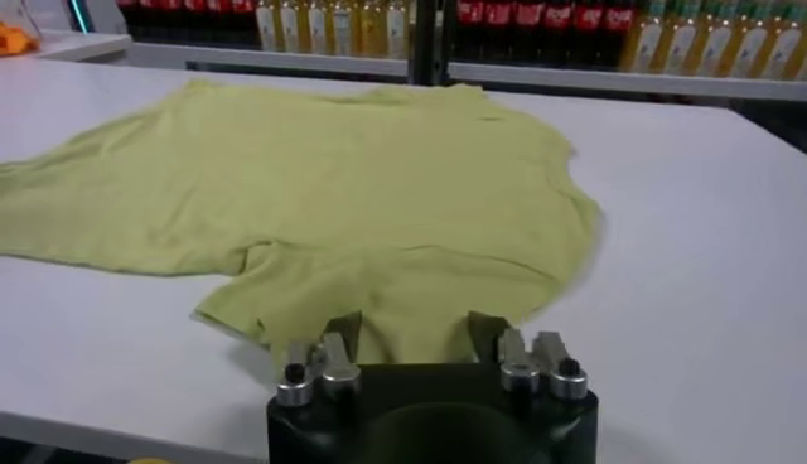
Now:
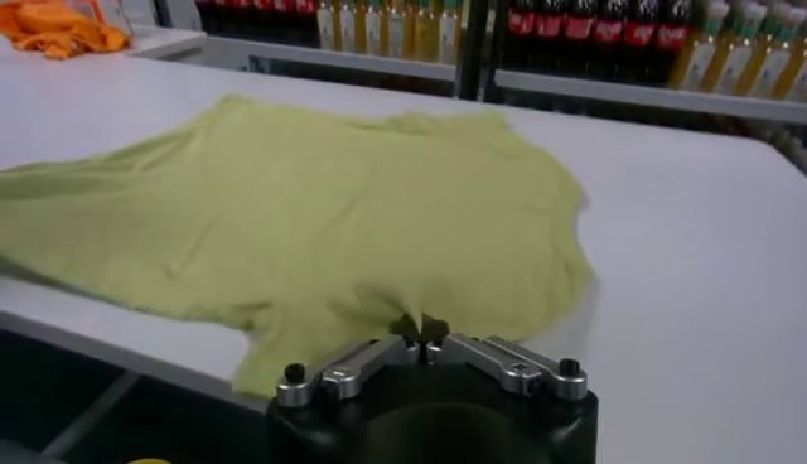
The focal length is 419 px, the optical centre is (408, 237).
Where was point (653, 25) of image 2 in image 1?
[601, 9]
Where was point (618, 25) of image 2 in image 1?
[567, 10]
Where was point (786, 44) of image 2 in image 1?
[726, 22]
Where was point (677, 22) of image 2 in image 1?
[624, 4]
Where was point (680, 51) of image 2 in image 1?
[627, 34]
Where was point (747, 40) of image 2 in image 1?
[690, 20]
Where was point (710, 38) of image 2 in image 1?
[656, 19]
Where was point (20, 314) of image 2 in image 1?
out of view
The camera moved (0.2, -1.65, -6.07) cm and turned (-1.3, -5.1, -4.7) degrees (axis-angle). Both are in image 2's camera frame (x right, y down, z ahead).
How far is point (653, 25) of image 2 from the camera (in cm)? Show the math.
Match in image 1: (601, 9)
Lens distortion: small
Corrected for the turn = (601, 9) rotated by (1.3, 5.1, 4.7) degrees = (671, 4)
Shift in y = 4 - 25 = -21 px
Pixels from centre = 4 - 237 = -233 px
Depth = (focal length * move down - pixels from centre * move ahead) / shift = (419 * (-1.65) - (-233) * (-6.07)) / (-21) = (-691.35 - 1414.31) / (-21) = -2105.66 / (-21) = 100.3 cm
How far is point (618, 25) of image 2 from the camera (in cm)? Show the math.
Match in image 1: (567, 10)
Lens distortion: small
Corrected for the turn = (567, 10) rotated by (1.3, 5.1, 4.7) degrees = (633, 4)
Shift in y = 4 - 25 = -21 px
Pixels from centre = 4 - 237 = -233 px
Depth = (focal length * move down - pixels from centre * move ahead) / shift = (419 * (-1.65) - (-233) * (-6.07)) / (-21) = (-691.35 - 1414.31) / (-21) = -2105.66 / (-21) = 100.3 cm
